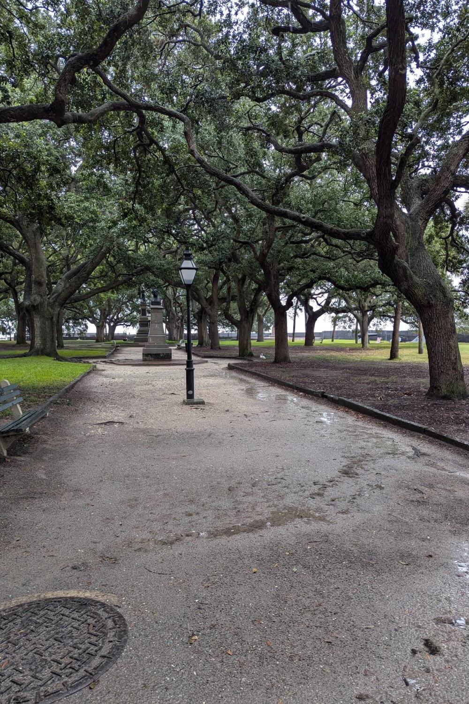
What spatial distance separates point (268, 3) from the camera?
9312 mm

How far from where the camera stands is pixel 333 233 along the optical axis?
996 cm

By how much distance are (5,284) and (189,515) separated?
3849cm

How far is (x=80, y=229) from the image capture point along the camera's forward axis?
802 inches

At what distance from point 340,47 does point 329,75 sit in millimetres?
1213

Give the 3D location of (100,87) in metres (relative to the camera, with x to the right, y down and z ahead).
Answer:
(-3.07, -6.07, 9.96)

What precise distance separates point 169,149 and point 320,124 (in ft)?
15.6

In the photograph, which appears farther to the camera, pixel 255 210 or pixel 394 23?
pixel 255 210

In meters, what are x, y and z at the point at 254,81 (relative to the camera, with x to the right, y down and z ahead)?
(0.46, -6.14, 9.86)

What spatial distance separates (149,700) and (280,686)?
60 cm

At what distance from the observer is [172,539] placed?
3.54 metres

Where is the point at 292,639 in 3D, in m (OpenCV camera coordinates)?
(0.31, 1.55, 2.34)

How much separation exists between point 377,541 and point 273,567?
3.07 ft

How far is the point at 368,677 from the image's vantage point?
6.84 ft

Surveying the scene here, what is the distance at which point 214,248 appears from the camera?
1902 centimetres

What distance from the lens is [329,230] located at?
392 inches

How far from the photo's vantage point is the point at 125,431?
748 centimetres

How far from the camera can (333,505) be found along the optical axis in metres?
4.22

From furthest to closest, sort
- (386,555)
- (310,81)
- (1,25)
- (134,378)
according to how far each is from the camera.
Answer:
(134,378)
(310,81)
(1,25)
(386,555)

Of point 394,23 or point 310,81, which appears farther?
point 310,81

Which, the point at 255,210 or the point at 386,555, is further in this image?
the point at 255,210

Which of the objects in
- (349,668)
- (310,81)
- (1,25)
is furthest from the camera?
(310,81)

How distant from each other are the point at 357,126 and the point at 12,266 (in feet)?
91.8
